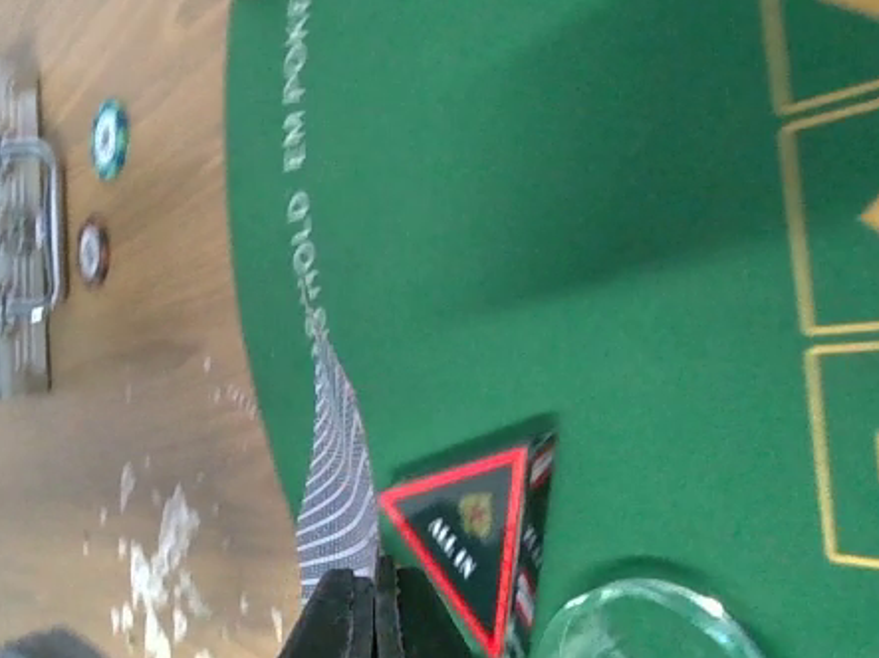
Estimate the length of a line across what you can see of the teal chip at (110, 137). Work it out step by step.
True size ≈ 4.1 cm
Opposite edges: (110, 100), (110, 179)
Size in the image = 179 - 100 = 79 px
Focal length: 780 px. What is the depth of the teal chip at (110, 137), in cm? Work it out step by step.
Depth = focal length · true size / size in the image = 780 · 4.1 / 79 = 40.5 cm
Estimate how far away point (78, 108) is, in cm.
43.8
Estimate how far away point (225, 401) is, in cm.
33.0
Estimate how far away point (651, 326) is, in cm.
18.1
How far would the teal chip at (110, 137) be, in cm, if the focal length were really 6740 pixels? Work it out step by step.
Depth = focal length · true size / size in the image = 6740 · 4.1 / 79 = 349.8 cm
